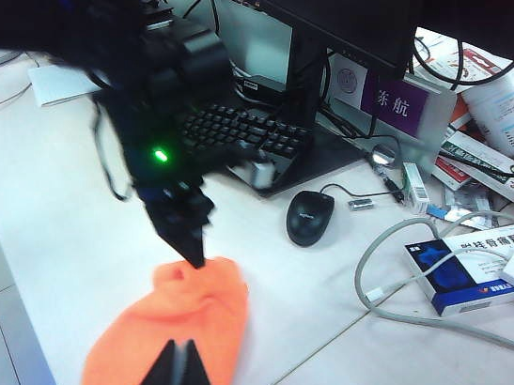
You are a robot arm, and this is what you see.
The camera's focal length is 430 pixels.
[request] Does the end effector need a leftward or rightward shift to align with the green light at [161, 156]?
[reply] left
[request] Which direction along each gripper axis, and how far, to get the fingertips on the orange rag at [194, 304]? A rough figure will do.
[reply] 3 cm left; 32 cm down; 30 cm forward
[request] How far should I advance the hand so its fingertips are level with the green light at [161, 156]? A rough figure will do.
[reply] 27 cm
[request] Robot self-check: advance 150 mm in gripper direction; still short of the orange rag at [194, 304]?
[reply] yes
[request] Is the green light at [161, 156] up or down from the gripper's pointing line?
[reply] down
